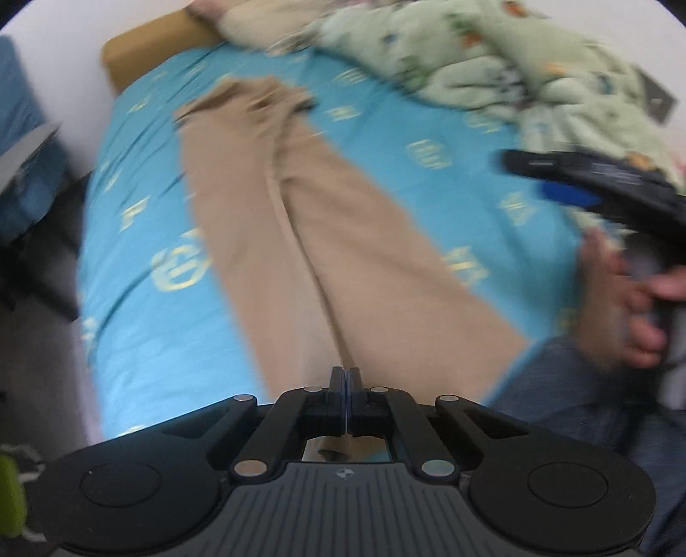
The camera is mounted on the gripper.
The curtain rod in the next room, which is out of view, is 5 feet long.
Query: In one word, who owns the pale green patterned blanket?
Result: Unknown
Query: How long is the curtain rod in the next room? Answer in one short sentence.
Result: The curtain rod is 5 feet long.
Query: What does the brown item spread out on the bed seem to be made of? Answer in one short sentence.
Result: It seems to be made of fabric.
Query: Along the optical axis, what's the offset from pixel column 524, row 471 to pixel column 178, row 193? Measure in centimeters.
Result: 35.4 cm
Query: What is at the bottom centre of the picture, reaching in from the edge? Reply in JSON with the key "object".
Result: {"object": "black gripper"}
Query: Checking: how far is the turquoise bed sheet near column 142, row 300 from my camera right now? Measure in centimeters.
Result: 33.2 cm
